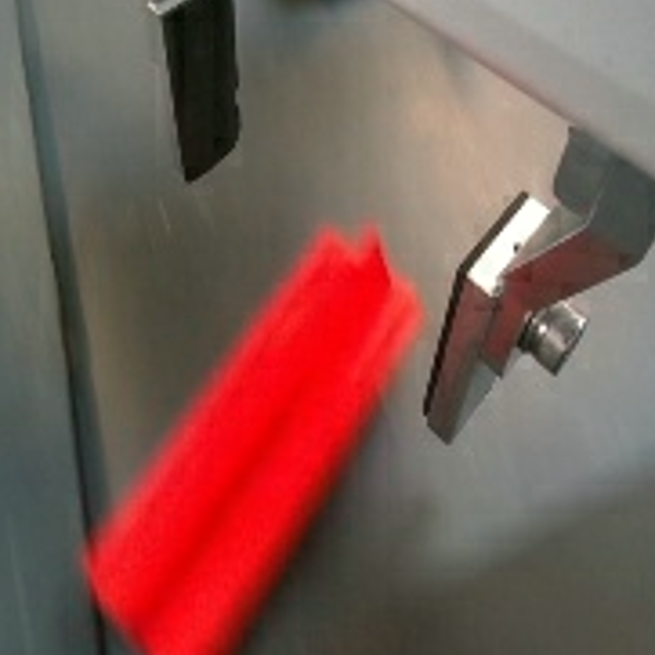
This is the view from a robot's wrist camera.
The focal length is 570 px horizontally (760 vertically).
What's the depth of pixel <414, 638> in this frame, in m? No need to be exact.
0.13 m from the camera.
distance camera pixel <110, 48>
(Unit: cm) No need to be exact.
Pixel <110, 48> sits about 26 cm away.
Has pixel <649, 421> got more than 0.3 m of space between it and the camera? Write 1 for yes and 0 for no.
0
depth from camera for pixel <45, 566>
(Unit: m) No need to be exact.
The camera is 0.13 m from pixel <45, 566>.
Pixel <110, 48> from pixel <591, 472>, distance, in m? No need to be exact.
That's roughly 0.24 m.
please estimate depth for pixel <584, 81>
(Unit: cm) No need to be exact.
Somewhere near 7 cm.
